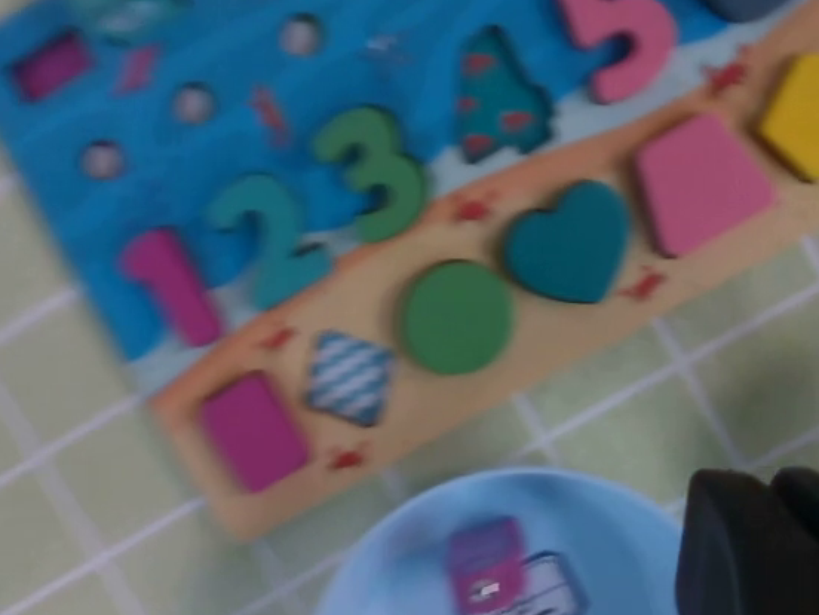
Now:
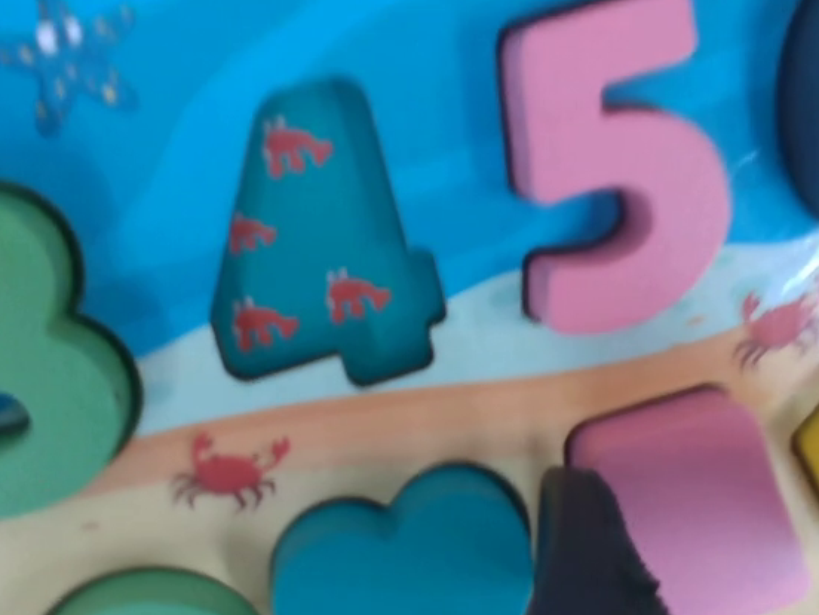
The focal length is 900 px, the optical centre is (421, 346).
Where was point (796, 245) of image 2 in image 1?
[718, 36]
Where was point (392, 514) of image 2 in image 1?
[552, 210]
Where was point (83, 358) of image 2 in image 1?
[407, 162]
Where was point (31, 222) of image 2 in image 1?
[378, 112]
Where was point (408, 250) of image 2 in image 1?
[530, 88]
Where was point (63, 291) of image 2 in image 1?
[394, 138]
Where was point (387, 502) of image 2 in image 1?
[550, 208]
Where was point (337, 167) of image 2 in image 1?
[494, 61]
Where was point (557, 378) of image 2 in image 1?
[617, 129]
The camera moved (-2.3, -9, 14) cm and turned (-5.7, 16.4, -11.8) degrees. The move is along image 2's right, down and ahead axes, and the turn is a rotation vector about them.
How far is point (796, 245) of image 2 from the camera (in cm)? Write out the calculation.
Same point in image 1: (718, 36)
Lens distortion: small
Without the rotation = (718, 36) rotated by (5.7, -16.4, 11.8) degrees = (521, -5)
Parallax in x = 521 - 796 = -275 px
Pixels from centre = 521 - 421 = 100 px
Depth = (focal length × move right - pixels from centre × move ahead) / parallax = (900 × (-2.3) - 100 × 14) / (-275) = (-2070 - 1400) / (-275) = -3470 / (-275) = 12.6 cm
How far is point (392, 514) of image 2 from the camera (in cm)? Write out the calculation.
Same point in image 1: (552, 210)
Lens distortion: small
Without the rotation = (552, 210) rotated by (5.7, -16.4, 11.8) degrees = (329, 121)
Parallax in y = 121 - 514 = -393 px
Pixels from centre = 121 - 346 = -225 px
Depth = (focal length × move down - pixels from centre × move ahead) / parallax = (900 × (-9) - (-225) × 14) / (-393) = (-8100 - (-3150)) / (-393) = -4950 / (-393) = 12.6 cm
